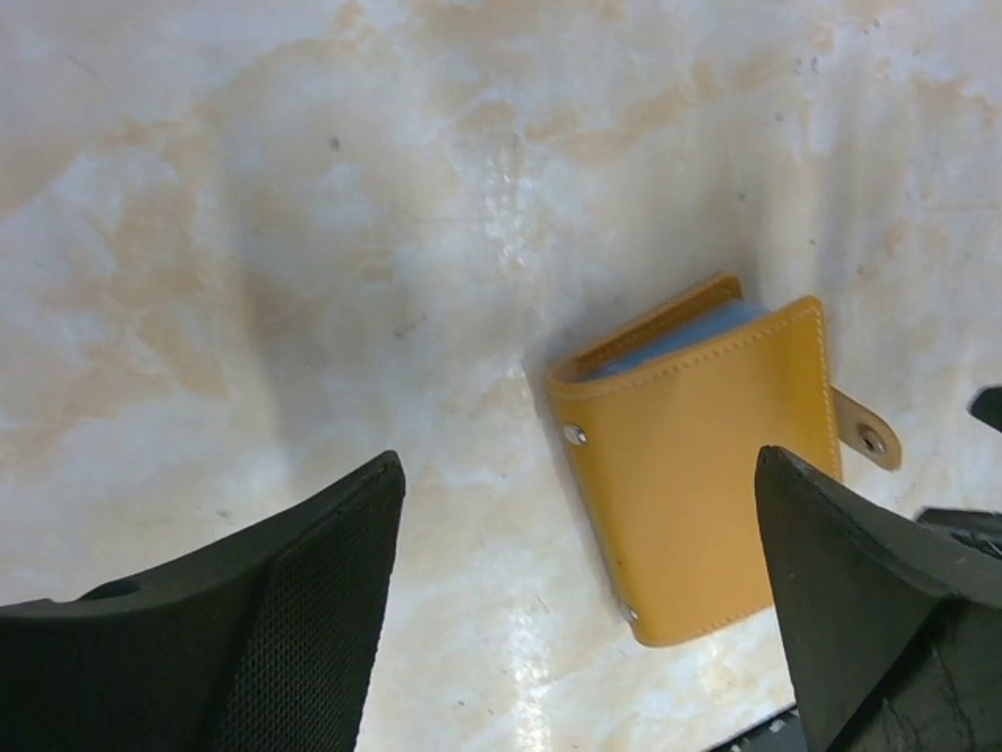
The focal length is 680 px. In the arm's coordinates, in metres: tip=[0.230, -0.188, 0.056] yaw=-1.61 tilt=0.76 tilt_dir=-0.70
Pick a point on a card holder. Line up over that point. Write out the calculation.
Card holder: pixel (667, 423)
Going straight down, the gripper lands at: (503, 405)
Gap right in the image ~ 0.039 m
Gap up in the image ~ -0.005 m
Image right, in the arm's axes = (cos(yaw), sin(yaw)) = (cos(-1.61), sin(-1.61)) = (-0.039, -0.999)
Image up, in the arm's axes = (-sin(yaw), cos(yaw)) = (0.999, -0.039)
Move = gap right * image right + gap up * image up = 0.039 * (-0.039, -0.999) + (-0.005) * (0.999, -0.039) = (-0.007, -0.039) m
Target = tip + move = (0.230, -0.188) + (-0.007, -0.039) = (0.223, -0.227) m
Distance to move = sqrt((-0.007)**2 + (-0.039)**2) = 0.040 m
Lined up already (within 0.02 m)? 0.040 >= 0.02, so no
